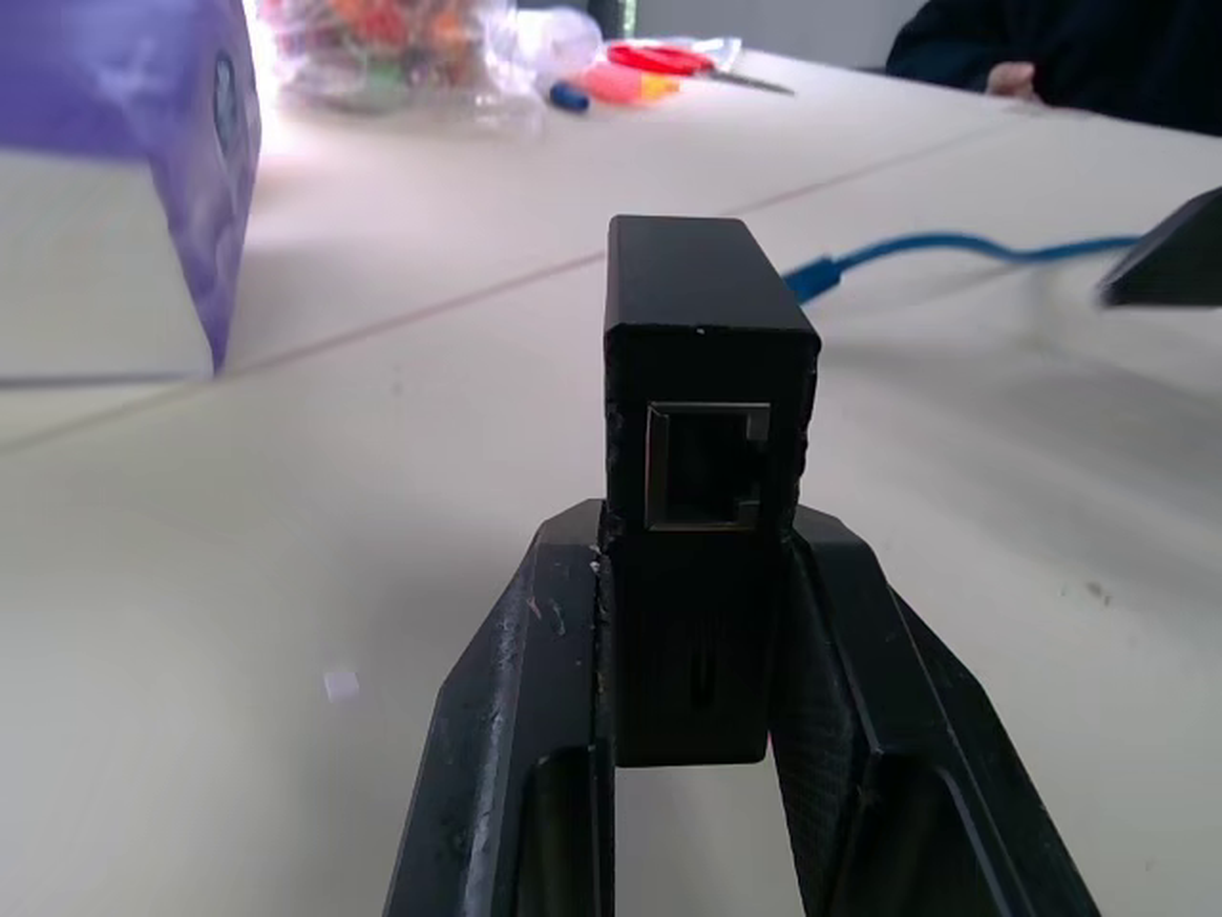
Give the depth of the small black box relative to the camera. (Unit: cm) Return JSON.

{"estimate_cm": 7.4}

